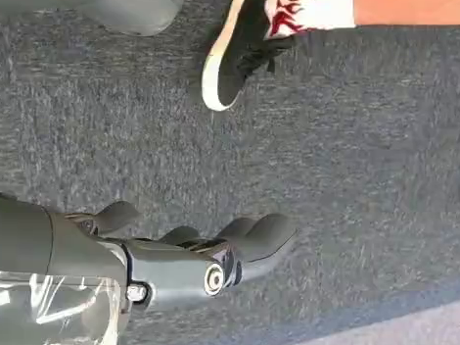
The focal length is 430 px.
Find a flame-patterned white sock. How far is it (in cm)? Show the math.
Position in the image: (312, 6)
Opposite edges: (266, 14), (353, 2)
Span in pixels = sqrt((353 - 266)**2 + (14 - 2)**2) = 88 px
Physical span ~ 14.9 cm
Distance = focal length * physical span / span in pixels = 430 * 14.9 / 88 = 72.8 cm
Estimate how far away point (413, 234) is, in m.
1.283
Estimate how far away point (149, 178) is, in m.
0.898
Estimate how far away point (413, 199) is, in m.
1.233
